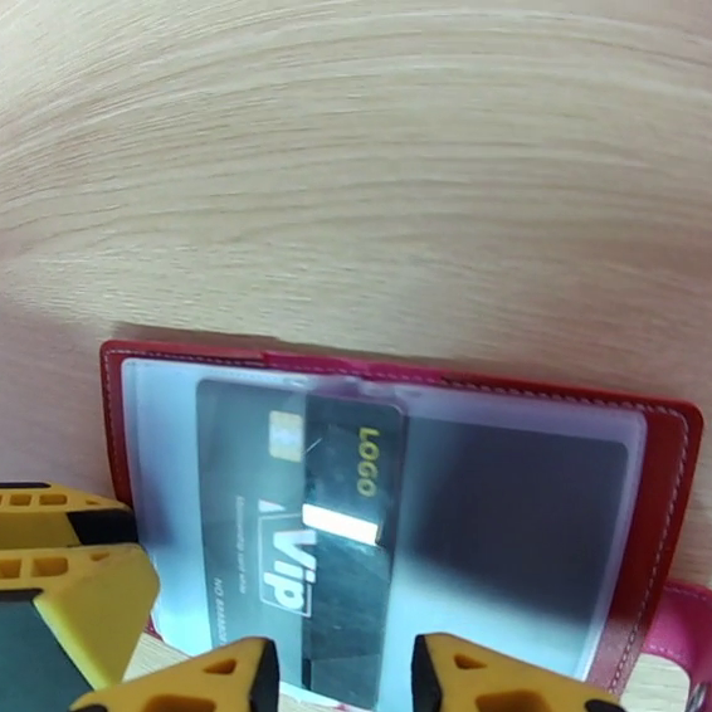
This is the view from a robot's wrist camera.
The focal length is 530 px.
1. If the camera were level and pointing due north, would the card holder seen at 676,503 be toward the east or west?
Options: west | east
east
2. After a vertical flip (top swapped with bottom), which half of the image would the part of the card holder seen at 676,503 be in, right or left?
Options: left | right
right
